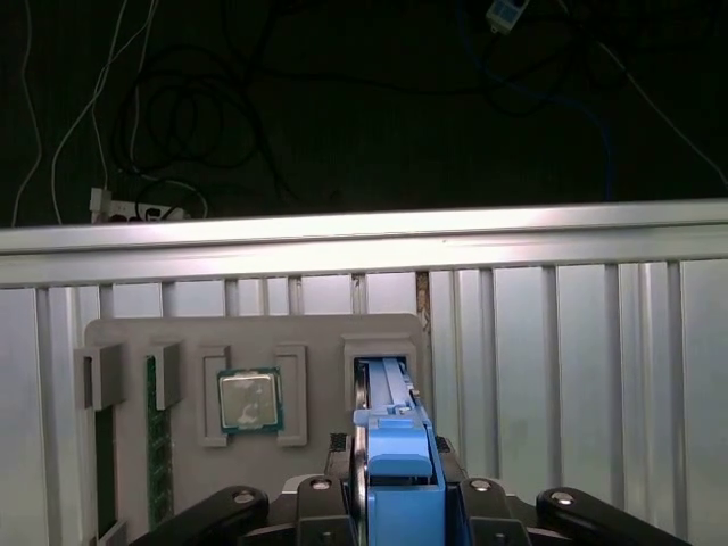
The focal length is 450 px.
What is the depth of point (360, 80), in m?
1.09
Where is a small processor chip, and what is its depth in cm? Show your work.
Pixel: (248, 391)
Endpoints: (219, 402), (280, 398)
Apparent size = sqrt((280 - 219)^2 + (402 - 398)^2) = 61 px
True size ≈ 3.5 cm
Distance from the camera = focal length * true size / apparent size = 450 * 3.5 / 61 = 25.8 cm
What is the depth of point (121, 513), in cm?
27.4
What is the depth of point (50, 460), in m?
0.28
